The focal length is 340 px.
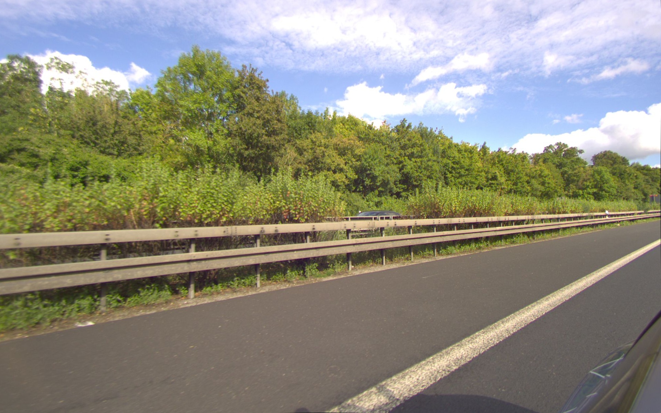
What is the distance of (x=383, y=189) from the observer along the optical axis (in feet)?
132

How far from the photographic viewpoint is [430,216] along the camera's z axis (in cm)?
1246

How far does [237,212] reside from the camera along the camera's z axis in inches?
258

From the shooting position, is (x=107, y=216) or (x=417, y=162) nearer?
(x=107, y=216)

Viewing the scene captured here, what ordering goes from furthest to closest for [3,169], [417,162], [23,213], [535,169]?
[535,169] → [417,162] → [3,169] → [23,213]

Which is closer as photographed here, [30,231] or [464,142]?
[30,231]

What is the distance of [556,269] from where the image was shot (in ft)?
25.9

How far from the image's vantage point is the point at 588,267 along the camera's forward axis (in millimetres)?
8278

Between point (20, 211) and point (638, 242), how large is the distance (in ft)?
65.8

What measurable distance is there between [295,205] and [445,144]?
47.2m

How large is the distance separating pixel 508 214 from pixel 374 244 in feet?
32.6

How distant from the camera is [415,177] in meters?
41.9

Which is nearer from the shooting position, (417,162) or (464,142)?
(417,162)

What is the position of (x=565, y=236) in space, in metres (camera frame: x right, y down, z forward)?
(11.41, 1.58, 16.28)

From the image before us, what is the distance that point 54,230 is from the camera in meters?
4.93

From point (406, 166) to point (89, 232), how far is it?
3816 centimetres

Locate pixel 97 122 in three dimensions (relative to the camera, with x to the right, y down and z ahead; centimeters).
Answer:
(-1668, -564, 2491)

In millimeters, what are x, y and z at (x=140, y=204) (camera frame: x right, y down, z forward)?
(-3028, 34, 5578)

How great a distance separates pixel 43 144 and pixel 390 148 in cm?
3077

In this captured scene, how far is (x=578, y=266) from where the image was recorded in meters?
8.50

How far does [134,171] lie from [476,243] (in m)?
21.6

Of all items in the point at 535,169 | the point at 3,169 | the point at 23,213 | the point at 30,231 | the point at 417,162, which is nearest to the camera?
the point at 30,231

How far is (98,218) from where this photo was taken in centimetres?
516
